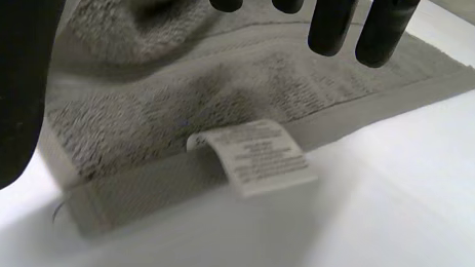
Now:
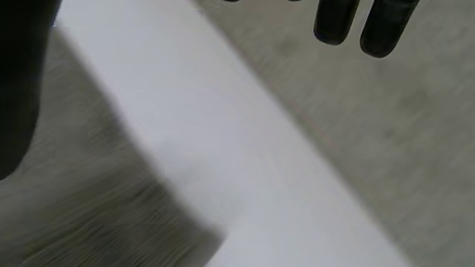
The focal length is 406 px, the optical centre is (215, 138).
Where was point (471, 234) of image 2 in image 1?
out of view
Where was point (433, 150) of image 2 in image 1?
out of view
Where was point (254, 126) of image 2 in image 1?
[470, 44]
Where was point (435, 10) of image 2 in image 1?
out of view
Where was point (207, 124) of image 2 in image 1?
[439, 48]
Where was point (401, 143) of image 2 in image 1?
out of view
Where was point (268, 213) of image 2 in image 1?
out of view
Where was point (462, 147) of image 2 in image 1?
out of view
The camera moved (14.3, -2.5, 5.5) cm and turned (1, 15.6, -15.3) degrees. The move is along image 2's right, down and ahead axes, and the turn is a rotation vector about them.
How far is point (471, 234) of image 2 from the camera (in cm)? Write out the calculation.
In image 1: out of view, so can't triangulate
Estimated depth ≈ 56.9 cm
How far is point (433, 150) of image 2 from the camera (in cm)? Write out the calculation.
In image 1: out of view, so can't triangulate
Estimated depth ≈ 57.0 cm
